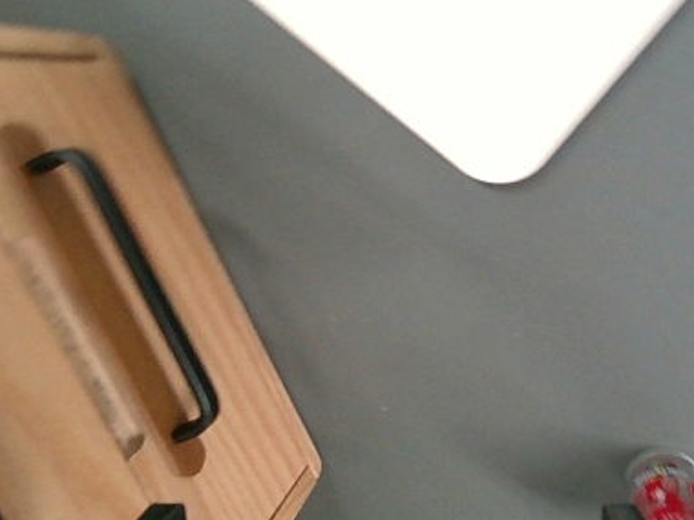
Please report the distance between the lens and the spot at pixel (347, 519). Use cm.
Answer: The camera is 54.4cm from the spot at pixel (347, 519).
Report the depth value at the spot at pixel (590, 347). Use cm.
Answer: Somewhere near 45.3cm.
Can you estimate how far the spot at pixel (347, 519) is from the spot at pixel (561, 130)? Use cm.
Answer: Approximately 33.3cm.
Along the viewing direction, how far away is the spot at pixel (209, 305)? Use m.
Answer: The depth is 0.482m.
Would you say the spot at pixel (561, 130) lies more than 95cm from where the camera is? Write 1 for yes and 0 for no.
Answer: 0
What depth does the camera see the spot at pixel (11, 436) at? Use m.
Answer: 0.313m.
